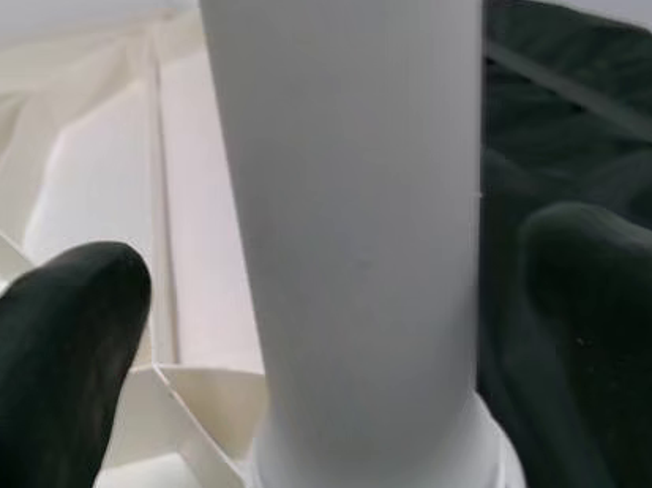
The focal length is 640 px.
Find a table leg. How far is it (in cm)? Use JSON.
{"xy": [341, 147], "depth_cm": 7.1}
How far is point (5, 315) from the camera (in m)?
0.070
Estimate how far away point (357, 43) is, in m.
0.067
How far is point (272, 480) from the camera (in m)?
0.091
